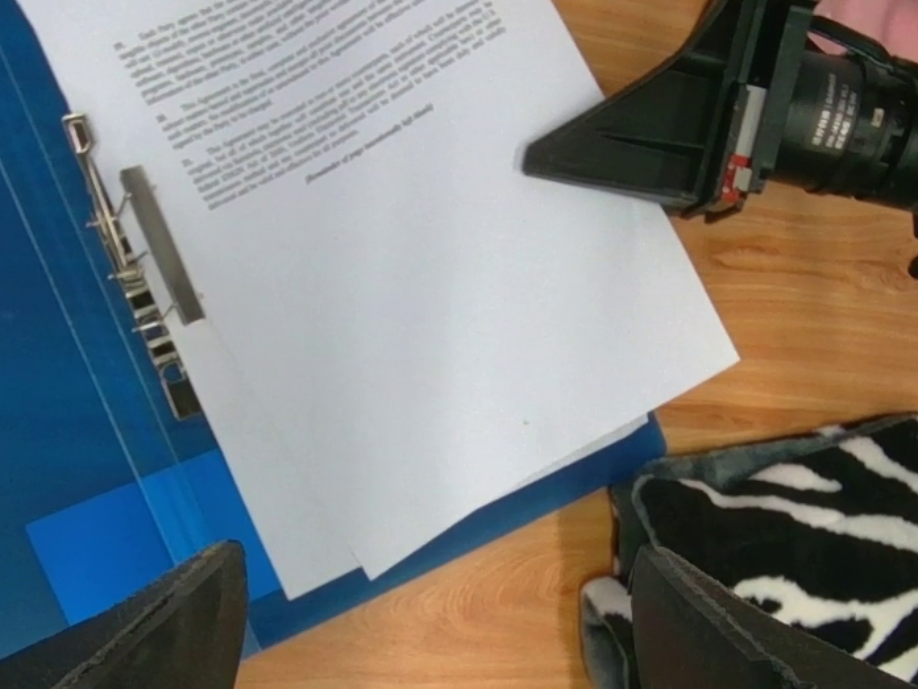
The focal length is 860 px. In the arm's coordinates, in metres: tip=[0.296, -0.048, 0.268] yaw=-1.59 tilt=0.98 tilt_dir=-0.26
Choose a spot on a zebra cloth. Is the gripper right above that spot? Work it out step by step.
Zebra cloth: pixel (814, 519)
Going straight down, the gripper lands at: (249, 534)
Gap right in the image ≈ 0.288 m
Gap up in the image ≈ 0.011 m
Image right, in the arm's axes = (cos(yaw), sin(yaw)) = (cos(-1.59), sin(-1.59)) = (-0.019, -1.000)
Image up, in the arm's axes = (-sin(yaw), cos(yaw)) = (1.000, -0.019)
Move = gap right × image right + gap up × image up = 0.288 × (-0.019, -1.000) + 0.011 × (1.000, -0.019) = (0.006, -0.288) m
New position = tip + move = (0.296, -0.048) + (0.006, -0.288) = (0.302, -0.336) m
Length of the move = √(0.006² + (-0.288)²) = 0.288 m
Lined up (within 0.02 m)? 0.288 ≥ 0.02, so no
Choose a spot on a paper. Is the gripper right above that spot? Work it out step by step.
Paper: pixel (462, 315)
Going straight down, the gripper lands at: (249, 534)
Gap right in the image ≈ 0.101 m
Gap up in the image ≈ 0.110 m
Image right, in the arm's axes = (cos(yaw), sin(yaw)) = (cos(-1.59), sin(-1.59)) = (-0.019, -1.000)
Image up, in the arm's axes = (-sin(yaw), cos(yaw)) = (1.000, -0.019)
Move = gap right × image right + gap up × image up = 0.101 × (-0.019, -1.000) + 0.110 × (1.000, -0.019) = (0.108, -0.103) m
New position = tip + move = (0.296, -0.048) + (0.108, -0.103) = (0.404, -0.151) m
Length of the move = √(0.108² + (-0.103)²) = 0.149 m
Lined up (within 0.02 m)? 0.149 ≥ 0.02, so no
